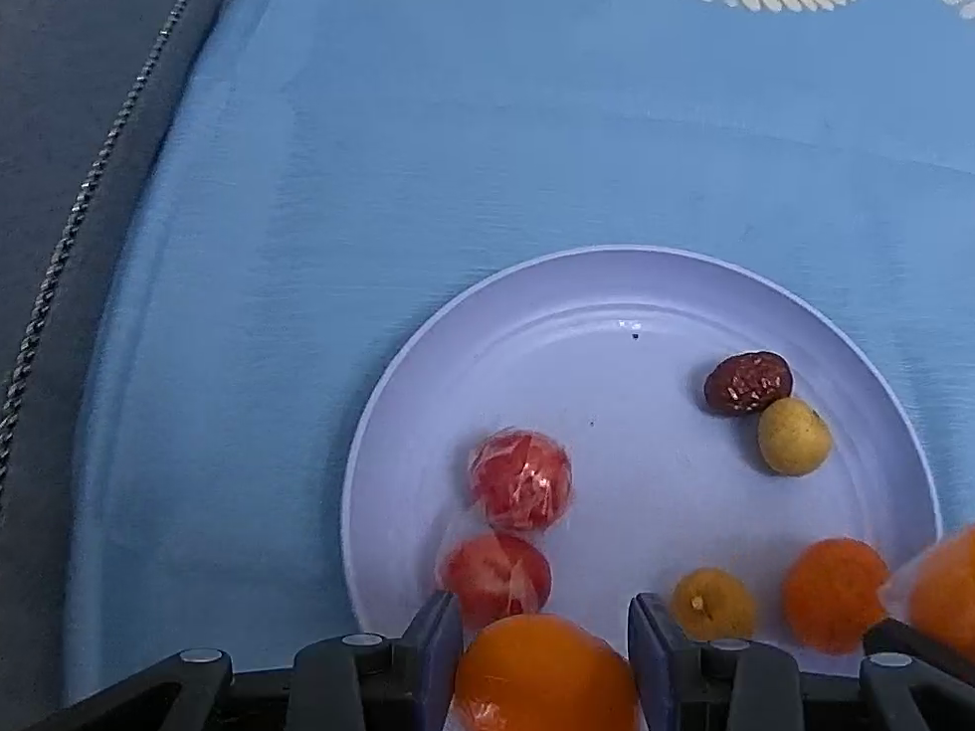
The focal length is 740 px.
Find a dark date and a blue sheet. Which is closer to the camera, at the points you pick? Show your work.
Dark date: at (745, 382), depth ~ 24.9 cm
Blue sheet: at (424, 112), depth ~ 31.3 cm
Depths: 24.9 < 31.3
Closer: dark date
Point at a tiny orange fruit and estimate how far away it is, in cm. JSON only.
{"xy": [833, 584], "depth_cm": 21.3}
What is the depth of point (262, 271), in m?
0.266
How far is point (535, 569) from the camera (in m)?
0.214
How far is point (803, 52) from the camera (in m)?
0.359
